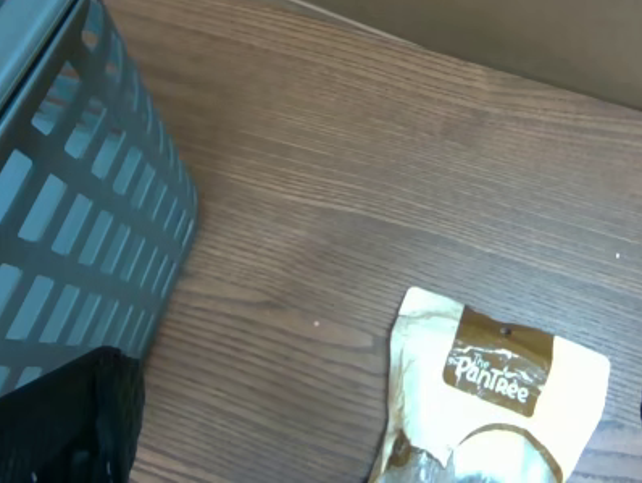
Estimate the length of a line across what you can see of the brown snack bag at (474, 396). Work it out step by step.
True span ~ 14.9 cm
Edge pixels: (389, 384), (601, 416)
Apparent span = sqrt((601 - 389)**2 + (416 - 384)**2) = 214 px
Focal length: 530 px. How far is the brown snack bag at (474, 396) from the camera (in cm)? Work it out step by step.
Depth = focal length * true span / apparent span = 530 * 14.9 / 214 = 36.9 cm
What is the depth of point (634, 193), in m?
0.434
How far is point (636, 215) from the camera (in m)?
0.427
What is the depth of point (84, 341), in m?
0.258
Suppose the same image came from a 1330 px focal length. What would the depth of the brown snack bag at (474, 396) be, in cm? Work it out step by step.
Depth = focal length * true span / apparent span = 1330 * 14.9 / 214 = 92.6 cm
